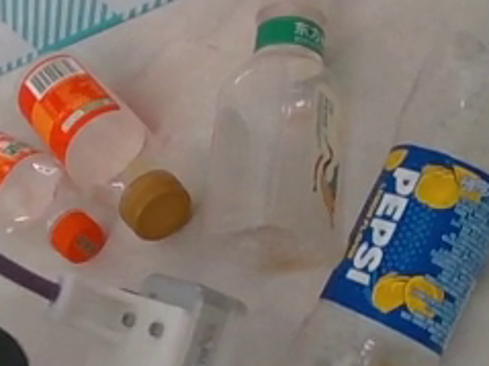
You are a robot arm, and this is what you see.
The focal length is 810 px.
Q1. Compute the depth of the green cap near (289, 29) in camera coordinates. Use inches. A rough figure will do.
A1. From the viewpoint of this photo, the green cap near (289, 29) is 17 inches away.

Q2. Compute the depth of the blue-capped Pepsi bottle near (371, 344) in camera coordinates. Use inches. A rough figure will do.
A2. From the viewpoint of this photo, the blue-capped Pepsi bottle near (371, 344) is 13 inches away.

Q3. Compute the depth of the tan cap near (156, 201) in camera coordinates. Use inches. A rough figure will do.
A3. From the viewpoint of this photo, the tan cap near (156, 201) is 18 inches away.

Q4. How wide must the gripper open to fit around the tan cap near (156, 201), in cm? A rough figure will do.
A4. To fit around the tan cap near (156, 201), the fingers should spread 4 centimetres.

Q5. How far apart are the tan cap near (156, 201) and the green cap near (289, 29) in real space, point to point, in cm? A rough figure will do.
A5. Going straight from the tan cap near (156, 201) to the green cap near (289, 29) covers 12 centimetres.

